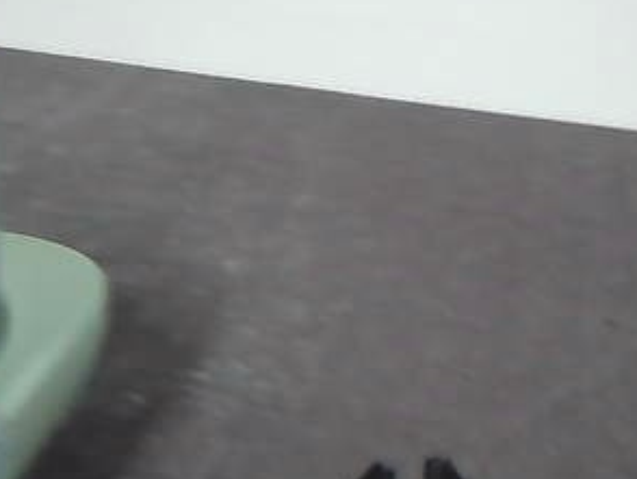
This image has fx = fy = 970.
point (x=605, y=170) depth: 63.2 centimeters
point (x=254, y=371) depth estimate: 40.7 centimeters
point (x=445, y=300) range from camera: 46.8 centimeters
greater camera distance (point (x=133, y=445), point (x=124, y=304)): point (x=124, y=304)
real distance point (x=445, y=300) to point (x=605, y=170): 22.1 centimeters
